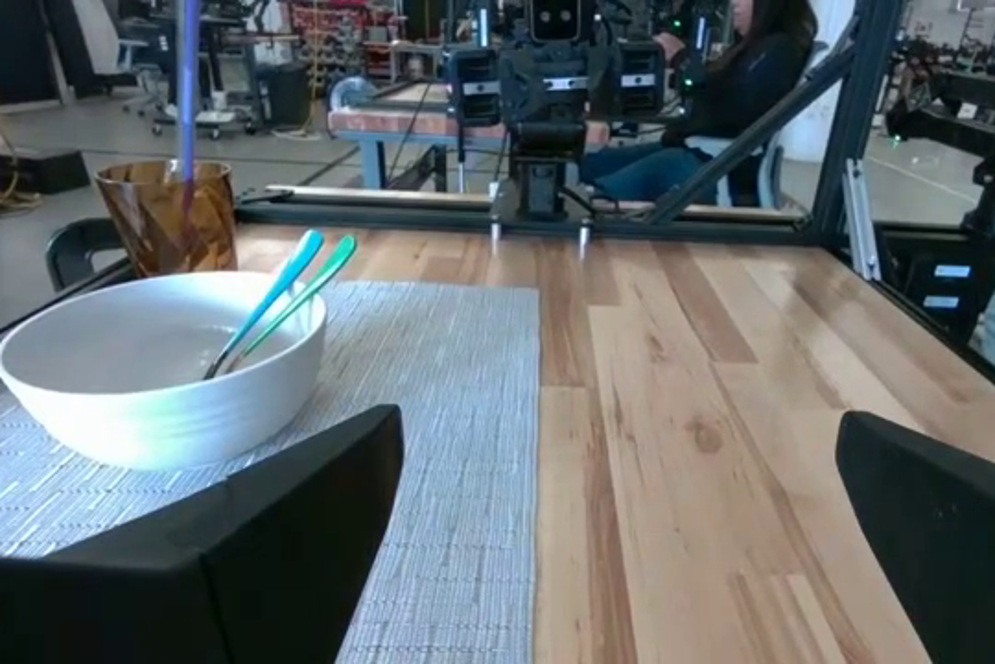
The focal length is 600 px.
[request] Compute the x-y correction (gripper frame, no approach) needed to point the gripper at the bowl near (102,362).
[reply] Left 30.8 centimeters, down 8.4 centimeters.
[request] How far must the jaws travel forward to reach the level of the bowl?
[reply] ~24.3 centimeters.
